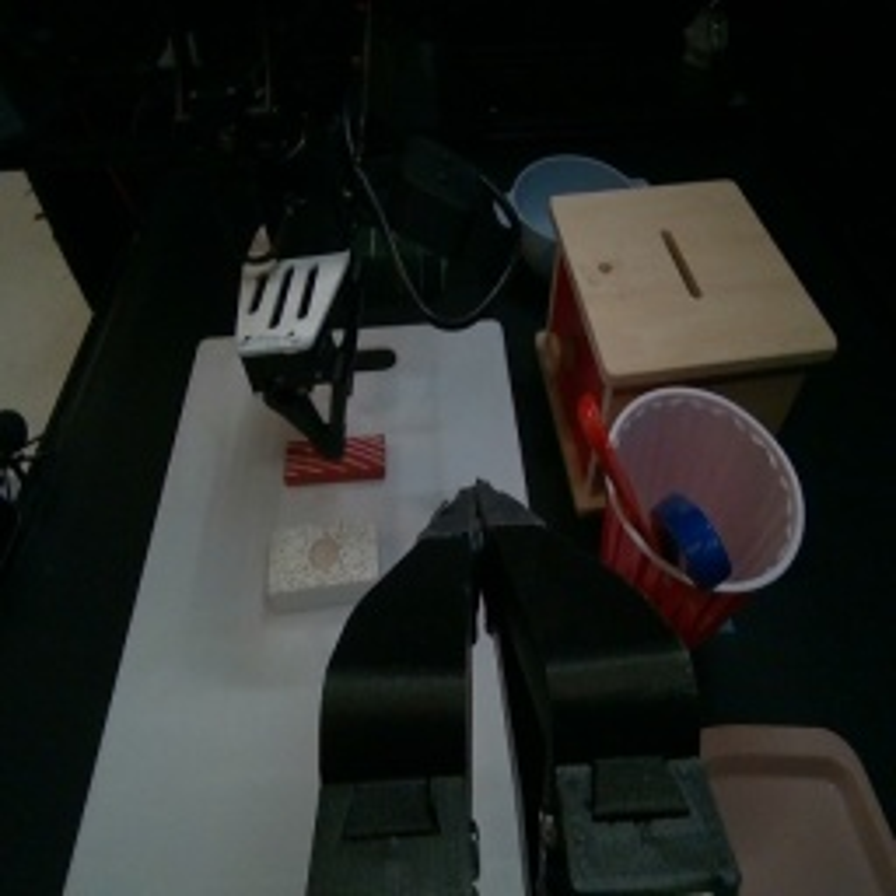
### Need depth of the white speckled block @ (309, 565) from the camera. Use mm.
366 mm

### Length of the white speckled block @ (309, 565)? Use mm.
69 mm

